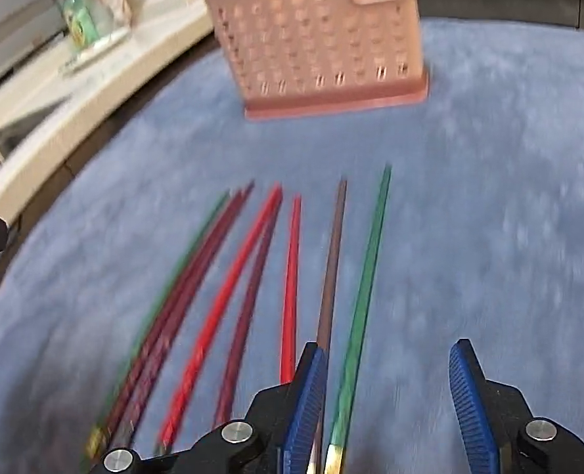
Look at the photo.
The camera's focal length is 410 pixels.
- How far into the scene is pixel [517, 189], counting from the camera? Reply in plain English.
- I'd say 238 mm.
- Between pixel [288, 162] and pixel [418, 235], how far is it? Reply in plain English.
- Close to 136 mm.
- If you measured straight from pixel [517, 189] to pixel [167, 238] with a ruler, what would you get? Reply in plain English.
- It's about 261 mm.
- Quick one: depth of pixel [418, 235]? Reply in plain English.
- Approximately 238 mm.
